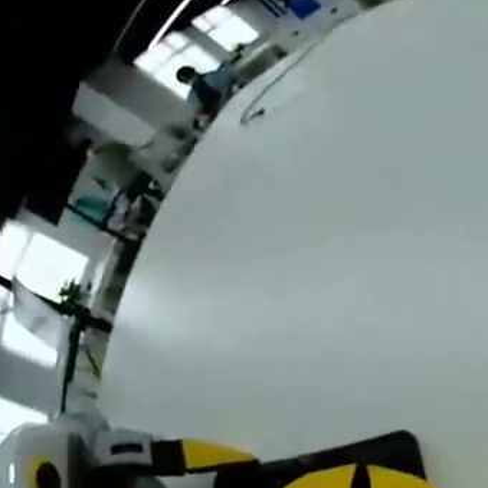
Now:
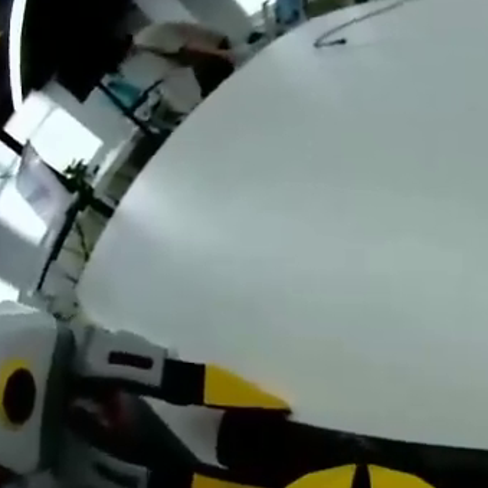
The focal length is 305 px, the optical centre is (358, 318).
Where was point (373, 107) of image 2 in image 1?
[295, 166]
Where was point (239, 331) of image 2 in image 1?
[227, 403]
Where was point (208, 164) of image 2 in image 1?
[177, 262]
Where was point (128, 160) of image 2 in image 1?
[115, 272]
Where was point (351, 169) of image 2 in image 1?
[285, 232]
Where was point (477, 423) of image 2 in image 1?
[434, 430]
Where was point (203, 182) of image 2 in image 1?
[177, 279]
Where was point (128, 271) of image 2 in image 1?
[135, 374]
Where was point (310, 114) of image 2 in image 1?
[247, 191]
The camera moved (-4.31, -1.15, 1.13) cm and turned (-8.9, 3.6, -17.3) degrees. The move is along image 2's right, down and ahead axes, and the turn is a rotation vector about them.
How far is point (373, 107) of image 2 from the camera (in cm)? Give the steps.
Same point in image 1: (295, 166)
Lens distortion: too large to triangulate
Estimated depth ≈ 25.5 cm
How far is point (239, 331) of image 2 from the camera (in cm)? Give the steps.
Same point in image 1: (227, 403)
Lens distortion: too large to triangulate
Estimated depth ≈ 20.7 cm
